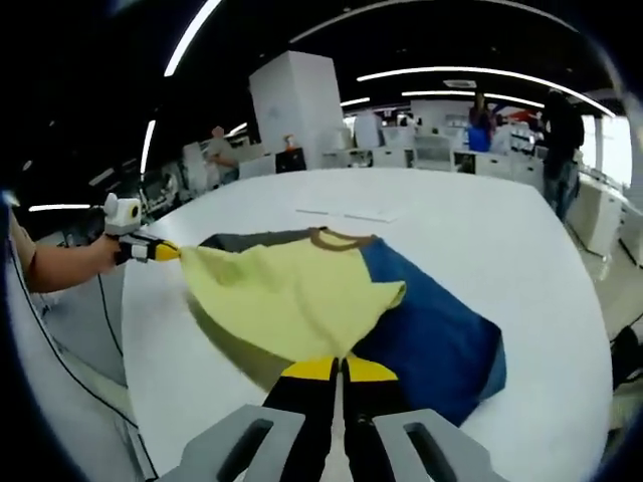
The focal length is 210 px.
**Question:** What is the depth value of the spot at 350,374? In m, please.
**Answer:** 0.085 m

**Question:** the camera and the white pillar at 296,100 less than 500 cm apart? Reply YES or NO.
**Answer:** YES

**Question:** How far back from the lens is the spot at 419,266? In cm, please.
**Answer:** 29.1 cm

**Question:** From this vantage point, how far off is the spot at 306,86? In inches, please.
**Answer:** 90.2 in

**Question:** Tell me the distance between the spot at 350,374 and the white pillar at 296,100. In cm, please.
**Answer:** 312.8 cm

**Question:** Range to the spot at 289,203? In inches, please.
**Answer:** 27.1 in

